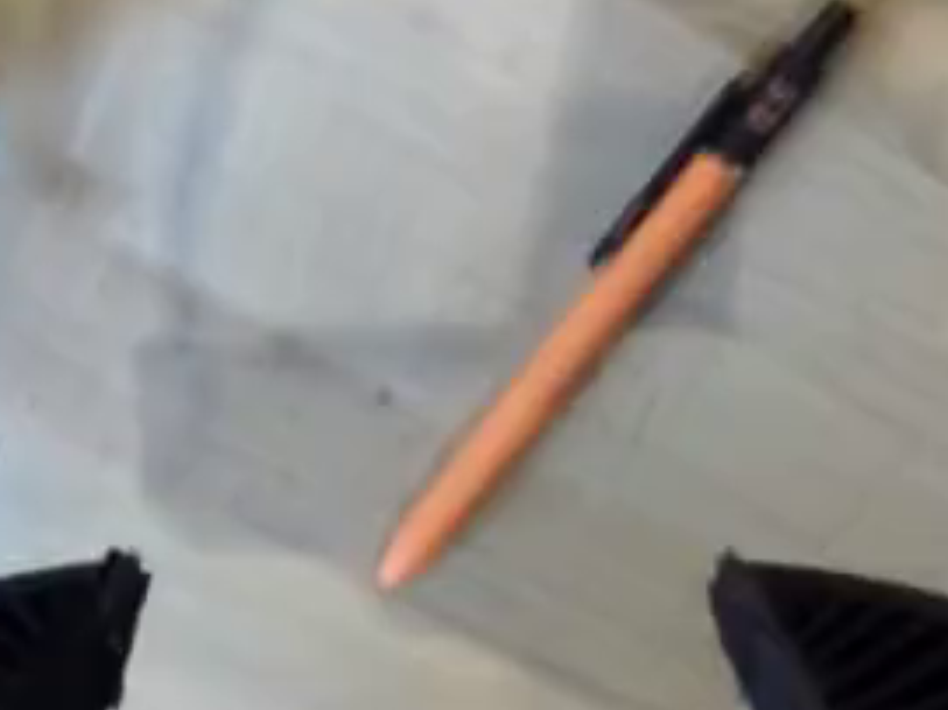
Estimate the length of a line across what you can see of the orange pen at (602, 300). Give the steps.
True span: about 14.9 cm
Opposite edges: (378, 582), (843, 0)
Span in pixels = sqrt((843 - 378)^2 + (582 - 0)^2) = 745 px
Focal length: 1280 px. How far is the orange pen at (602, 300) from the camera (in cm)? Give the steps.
Distance from the camera = focal length * true span / span in pixels = 1280 * 14.9 / 745 = 25.6 cm
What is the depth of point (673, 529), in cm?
28.3
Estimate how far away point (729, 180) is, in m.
0.247
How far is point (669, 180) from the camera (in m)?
0.249
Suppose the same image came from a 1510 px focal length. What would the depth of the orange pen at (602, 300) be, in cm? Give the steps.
Distance from the camera = focal length * true span / span in pixels = 1510 * 14.9 / 745 = 30.2 cm
